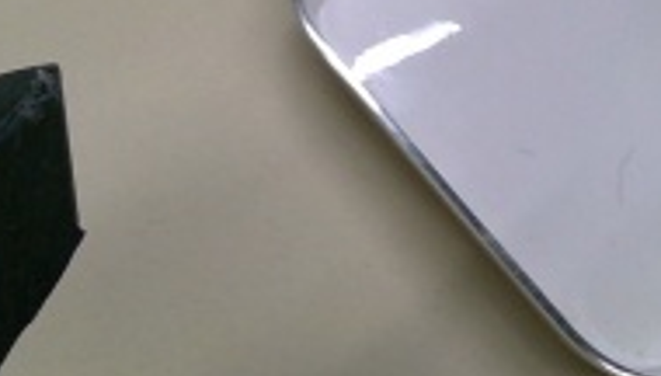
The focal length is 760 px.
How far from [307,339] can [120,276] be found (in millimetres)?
43

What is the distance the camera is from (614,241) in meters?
0.191

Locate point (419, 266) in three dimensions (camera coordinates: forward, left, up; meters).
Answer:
(0.181, -0.021, -0.018)

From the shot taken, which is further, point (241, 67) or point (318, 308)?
point (241, 67)

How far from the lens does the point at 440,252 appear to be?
18.3 cm

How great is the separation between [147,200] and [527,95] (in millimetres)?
106

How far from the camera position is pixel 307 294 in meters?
0.174

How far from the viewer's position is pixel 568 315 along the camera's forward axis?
181 mm

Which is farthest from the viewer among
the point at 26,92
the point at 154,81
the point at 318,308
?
the point at 154,81

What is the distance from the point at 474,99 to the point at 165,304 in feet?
0.318

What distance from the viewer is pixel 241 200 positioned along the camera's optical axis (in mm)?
182

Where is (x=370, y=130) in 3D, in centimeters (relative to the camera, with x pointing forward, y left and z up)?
(19.6, -1.1, 1.5)

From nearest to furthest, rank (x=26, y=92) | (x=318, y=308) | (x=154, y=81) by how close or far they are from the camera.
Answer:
(x=26, y=92)
(x=318, y=308)
(x=154, y=81)

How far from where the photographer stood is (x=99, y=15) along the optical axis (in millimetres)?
201

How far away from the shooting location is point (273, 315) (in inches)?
6.74

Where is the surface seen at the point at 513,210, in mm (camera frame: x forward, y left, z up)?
(191, -46, -5)

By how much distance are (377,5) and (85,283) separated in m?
0.110

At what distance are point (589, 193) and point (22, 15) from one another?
0.514 ft

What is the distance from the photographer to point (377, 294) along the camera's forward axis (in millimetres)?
177

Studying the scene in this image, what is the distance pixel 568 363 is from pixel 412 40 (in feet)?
0.309

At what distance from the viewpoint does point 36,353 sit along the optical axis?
16.1 cm

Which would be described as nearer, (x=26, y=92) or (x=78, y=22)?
(x=26, y=92)

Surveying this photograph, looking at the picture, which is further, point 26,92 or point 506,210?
point 506,210
